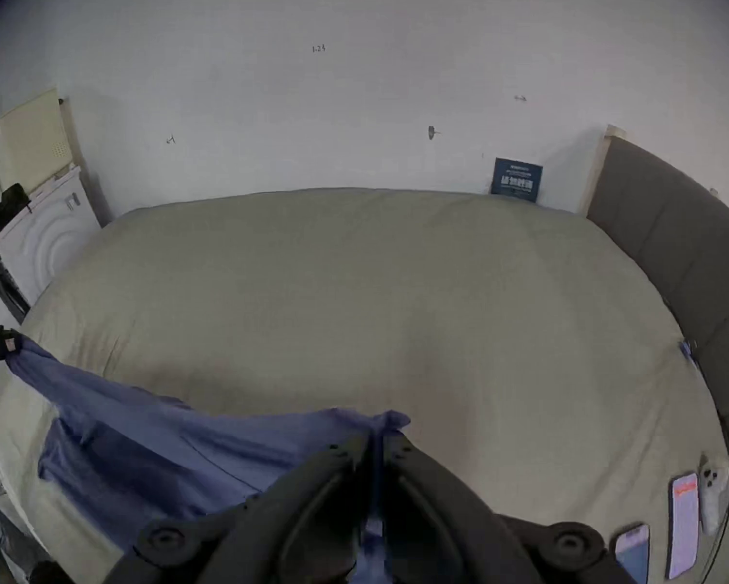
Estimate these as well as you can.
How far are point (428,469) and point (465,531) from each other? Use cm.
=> 2.9
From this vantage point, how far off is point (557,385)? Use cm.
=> 30.2
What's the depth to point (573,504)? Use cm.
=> 18.4
